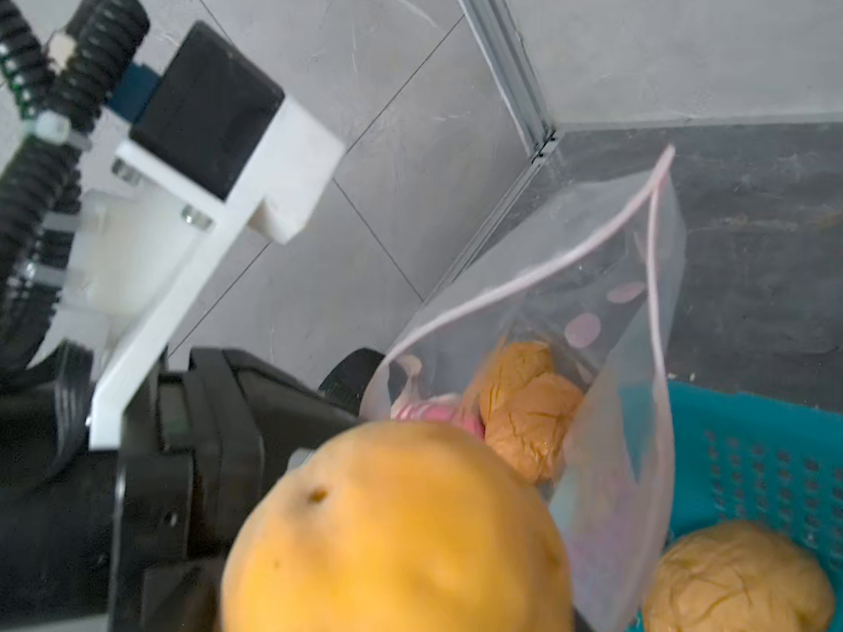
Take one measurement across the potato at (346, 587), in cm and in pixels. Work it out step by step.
True size ≈ 5.1 cm
Opposite edges: (221, 589), (570, 586)
Size in pixels = sqrt((570 - 221)^2 + (589 - 586)^2) = 349 px
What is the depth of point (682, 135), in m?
0.54
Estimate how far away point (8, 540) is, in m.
0.11
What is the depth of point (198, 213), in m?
0.11
